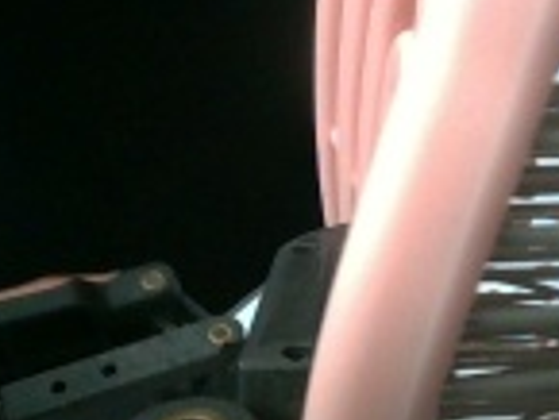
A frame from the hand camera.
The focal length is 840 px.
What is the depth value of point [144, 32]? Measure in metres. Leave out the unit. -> 1.076
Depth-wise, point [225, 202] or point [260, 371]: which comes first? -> point [260, 371]
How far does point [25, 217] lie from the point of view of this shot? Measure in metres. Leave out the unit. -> 1.089
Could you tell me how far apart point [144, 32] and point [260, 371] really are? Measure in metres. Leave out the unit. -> 1.038
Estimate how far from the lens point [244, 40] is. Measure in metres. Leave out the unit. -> 1.127
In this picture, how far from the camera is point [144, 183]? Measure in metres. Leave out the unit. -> 1.136
